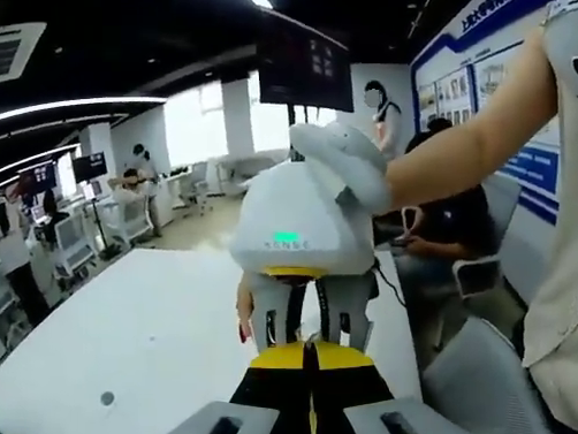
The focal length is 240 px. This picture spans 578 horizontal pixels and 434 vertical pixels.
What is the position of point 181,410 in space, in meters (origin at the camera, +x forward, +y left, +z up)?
(0.305, 0.206, -0.343)

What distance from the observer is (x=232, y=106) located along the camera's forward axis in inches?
183.83

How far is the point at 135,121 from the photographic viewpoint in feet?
16.80

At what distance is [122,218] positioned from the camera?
2433mm

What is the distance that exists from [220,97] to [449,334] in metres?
5.39

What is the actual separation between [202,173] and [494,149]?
495.8cm

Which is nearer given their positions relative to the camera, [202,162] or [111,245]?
[111,245]

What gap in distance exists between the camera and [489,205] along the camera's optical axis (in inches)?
37.48

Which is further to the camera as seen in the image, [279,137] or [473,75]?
[279,137]

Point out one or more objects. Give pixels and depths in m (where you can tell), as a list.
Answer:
- white bench (131, 343): 0.467 m
- dark screen (305, 63): 0.774 m
- grey mesh chair (489, 395)

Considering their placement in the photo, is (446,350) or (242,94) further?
(242,94)

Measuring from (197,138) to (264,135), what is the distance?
157.2 centimetres

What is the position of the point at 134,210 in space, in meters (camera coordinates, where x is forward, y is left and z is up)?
(2.586, 1.923, 0.106)

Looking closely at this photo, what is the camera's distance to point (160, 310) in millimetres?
604

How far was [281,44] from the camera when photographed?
0.67m

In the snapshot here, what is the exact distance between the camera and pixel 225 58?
143.71 inches

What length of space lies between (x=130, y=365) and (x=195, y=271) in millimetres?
439

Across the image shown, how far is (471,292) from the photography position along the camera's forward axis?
2.877ft
